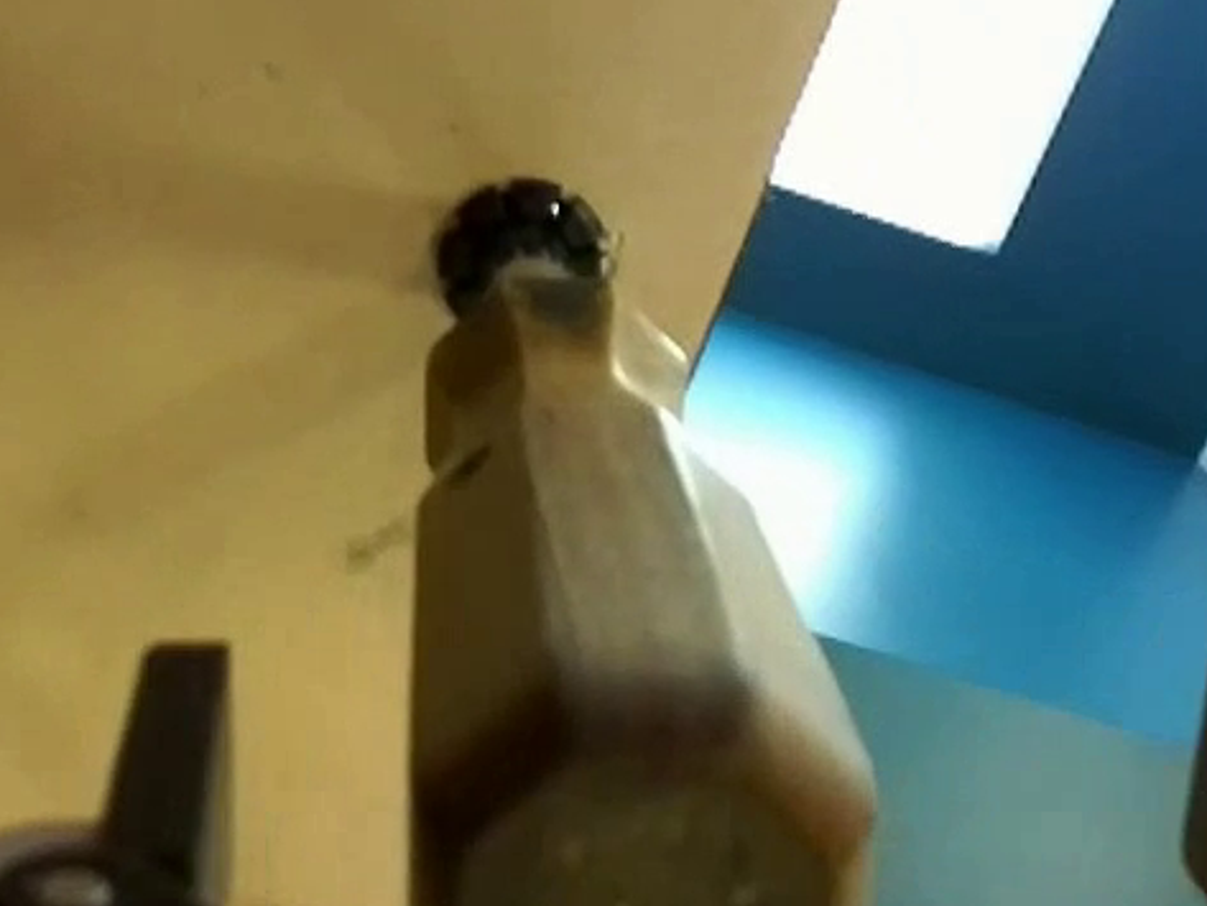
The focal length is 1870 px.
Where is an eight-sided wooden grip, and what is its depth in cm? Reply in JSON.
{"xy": [646, 802], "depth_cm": 12.9}
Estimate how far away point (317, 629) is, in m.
0.34
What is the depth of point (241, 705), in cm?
35.0
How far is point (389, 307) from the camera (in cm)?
32.0
